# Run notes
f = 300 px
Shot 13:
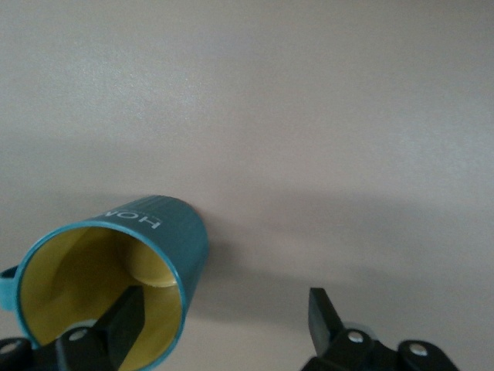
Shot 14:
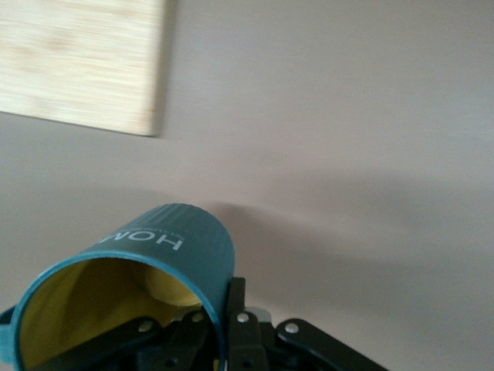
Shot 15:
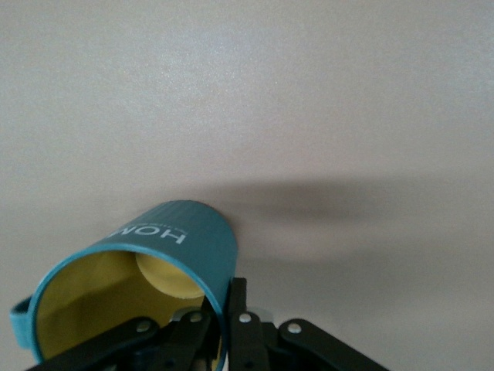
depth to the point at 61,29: 0.191 m
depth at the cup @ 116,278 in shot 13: 0.221 m
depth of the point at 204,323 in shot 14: 0.114 m
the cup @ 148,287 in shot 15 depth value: 0.204 m
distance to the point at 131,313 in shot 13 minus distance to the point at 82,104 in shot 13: -0.086 m
